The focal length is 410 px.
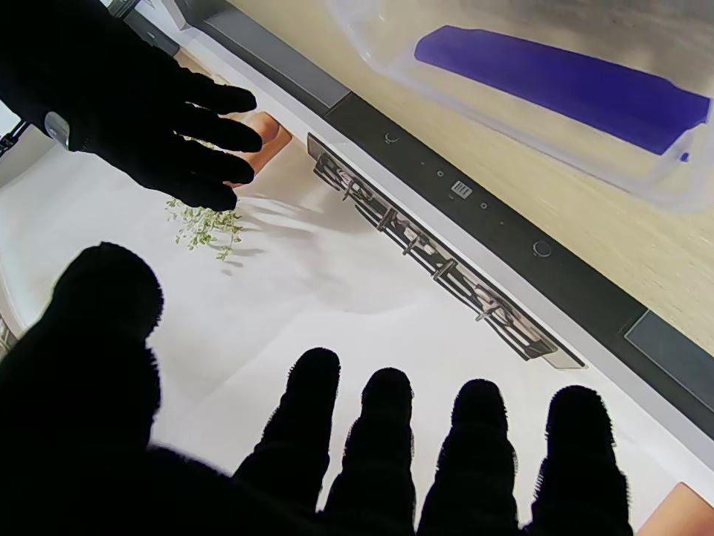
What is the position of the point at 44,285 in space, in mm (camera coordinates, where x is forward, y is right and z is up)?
(756, -615, -34)

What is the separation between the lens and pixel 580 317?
1.603 ft

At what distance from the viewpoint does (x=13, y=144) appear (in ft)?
3.089

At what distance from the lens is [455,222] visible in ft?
1.821

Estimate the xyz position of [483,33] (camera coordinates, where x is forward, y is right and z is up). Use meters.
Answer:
(0.238, 0.072, 0.134)

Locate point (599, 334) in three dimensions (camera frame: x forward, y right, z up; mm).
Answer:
(479, 274, -76)

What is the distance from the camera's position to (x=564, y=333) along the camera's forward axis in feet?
1.597

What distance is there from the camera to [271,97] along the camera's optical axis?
0.751m

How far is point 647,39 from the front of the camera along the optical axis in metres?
0.171

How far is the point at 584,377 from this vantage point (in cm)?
48.4

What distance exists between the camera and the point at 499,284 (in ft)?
1.704

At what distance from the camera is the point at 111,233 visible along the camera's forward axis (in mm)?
757
